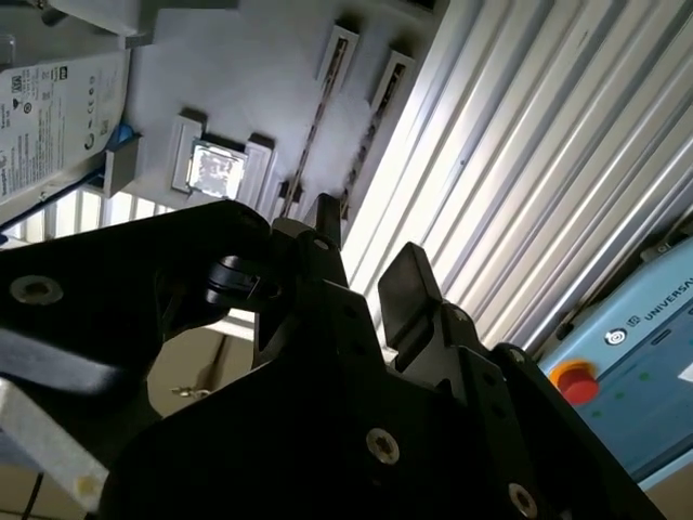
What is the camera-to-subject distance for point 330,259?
111mm

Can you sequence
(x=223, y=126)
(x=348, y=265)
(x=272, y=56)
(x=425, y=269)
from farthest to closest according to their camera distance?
1. (x=348, y=265)
2. (x=223, y=126)
3. (x=272, y=56)
4. (x=425, y=269)

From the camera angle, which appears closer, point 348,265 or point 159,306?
point 159,306

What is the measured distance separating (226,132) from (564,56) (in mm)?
224

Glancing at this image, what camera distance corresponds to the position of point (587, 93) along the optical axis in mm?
279

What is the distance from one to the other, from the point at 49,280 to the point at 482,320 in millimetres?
358

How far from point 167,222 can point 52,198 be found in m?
0.186

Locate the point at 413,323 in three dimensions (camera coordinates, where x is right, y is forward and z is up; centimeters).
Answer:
(2.0, 12.4, -1.9)

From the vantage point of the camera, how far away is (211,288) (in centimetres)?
9.7

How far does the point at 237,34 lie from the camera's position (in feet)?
0.846

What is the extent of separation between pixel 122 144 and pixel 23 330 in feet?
0.809

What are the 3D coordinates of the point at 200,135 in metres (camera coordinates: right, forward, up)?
(-0.096, 0.282, 0.081)

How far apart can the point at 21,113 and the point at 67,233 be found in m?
0.174

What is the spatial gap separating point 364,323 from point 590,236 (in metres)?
0.312

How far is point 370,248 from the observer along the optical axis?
0.342 meters

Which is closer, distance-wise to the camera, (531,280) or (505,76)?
(505,76)

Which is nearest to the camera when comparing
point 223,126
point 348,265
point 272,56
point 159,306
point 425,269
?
point 159,306

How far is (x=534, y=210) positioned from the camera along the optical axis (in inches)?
12.75

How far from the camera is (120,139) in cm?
27.9

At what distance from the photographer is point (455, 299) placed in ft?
1.205

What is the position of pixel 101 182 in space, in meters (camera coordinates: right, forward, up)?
(-0.158, 0.274, 0.049)

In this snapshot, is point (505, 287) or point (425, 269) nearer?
point (425, 269)

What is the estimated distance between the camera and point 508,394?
0.088m
